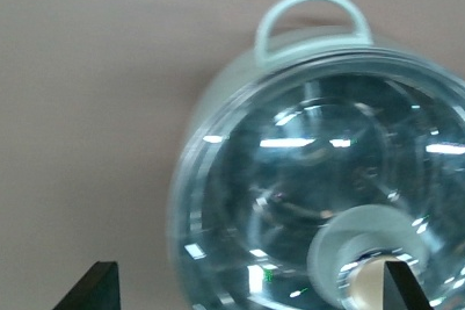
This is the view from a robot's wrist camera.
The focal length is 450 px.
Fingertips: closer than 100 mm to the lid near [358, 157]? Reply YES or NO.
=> NO
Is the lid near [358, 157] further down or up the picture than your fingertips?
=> up
